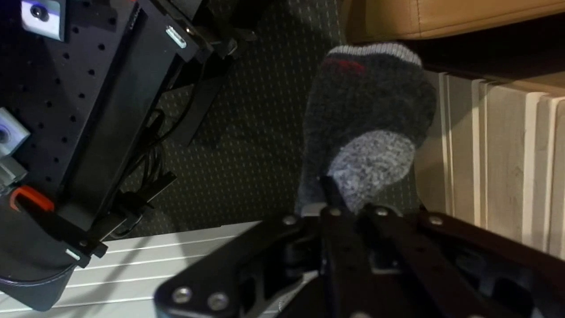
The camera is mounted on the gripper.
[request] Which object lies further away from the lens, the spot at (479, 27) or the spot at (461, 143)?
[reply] the spot at (461, 143)
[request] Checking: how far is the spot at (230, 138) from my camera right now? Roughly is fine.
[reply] 45 in
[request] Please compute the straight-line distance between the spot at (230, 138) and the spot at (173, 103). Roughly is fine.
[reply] 9 in
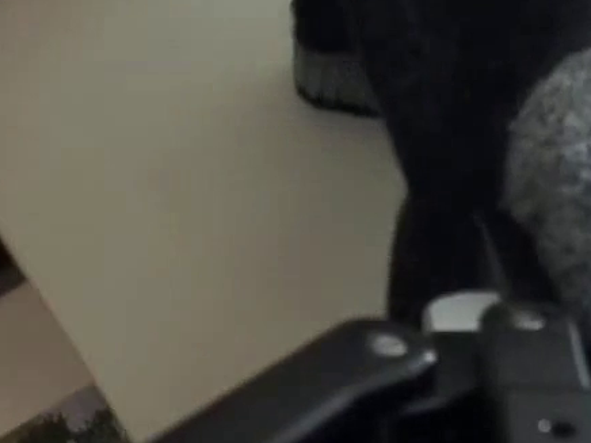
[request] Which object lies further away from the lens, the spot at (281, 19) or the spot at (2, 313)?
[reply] the spot at (2, 313)
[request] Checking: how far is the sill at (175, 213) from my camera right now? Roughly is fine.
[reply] 10 in
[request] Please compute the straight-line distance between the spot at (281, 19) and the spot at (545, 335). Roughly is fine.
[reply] 6 in
